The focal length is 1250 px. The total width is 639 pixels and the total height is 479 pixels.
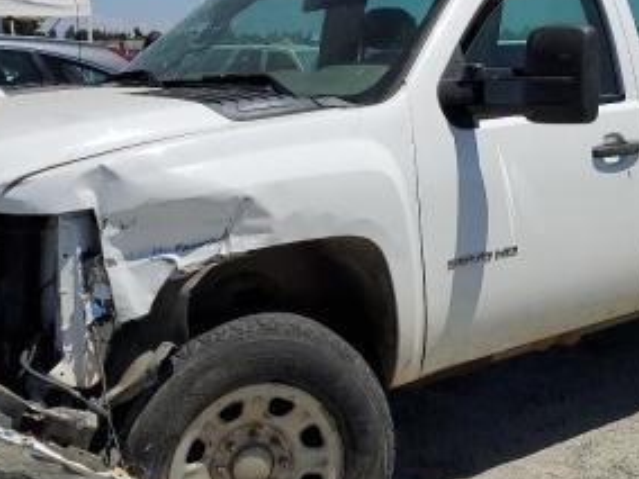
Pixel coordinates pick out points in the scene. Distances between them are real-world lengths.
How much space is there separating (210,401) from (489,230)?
3.96 ft

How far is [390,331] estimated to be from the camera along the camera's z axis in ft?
13.4

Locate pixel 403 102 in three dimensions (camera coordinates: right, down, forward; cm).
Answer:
(27, -44, 405)

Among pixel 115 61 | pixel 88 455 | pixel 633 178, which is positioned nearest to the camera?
pixel 88 455

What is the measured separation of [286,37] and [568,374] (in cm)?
247

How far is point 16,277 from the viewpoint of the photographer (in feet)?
11.3

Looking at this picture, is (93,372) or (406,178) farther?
(406,178)

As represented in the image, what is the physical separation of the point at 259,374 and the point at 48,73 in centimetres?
560

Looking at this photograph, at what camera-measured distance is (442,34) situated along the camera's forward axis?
424cm

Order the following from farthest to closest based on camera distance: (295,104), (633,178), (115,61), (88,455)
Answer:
1. (115,61)
2. (633,178)
3. (295,104)
4. (88,455)

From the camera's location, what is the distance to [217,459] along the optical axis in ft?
12.0

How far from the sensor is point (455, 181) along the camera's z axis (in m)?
4.11

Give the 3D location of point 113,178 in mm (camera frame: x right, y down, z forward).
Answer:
(-544, -161, 3363)

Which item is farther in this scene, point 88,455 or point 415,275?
point 415,275

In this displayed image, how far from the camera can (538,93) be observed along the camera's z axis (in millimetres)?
4030

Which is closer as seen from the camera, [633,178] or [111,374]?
[111,374]

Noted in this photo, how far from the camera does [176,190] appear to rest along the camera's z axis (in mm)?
3434

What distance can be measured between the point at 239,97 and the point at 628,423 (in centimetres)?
248

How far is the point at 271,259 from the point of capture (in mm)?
3922

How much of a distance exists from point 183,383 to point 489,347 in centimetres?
134

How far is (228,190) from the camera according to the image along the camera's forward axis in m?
3.54

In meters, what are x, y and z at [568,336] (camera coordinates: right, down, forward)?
(0.96, 0.38, 4.80)

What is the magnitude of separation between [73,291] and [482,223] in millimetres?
1492
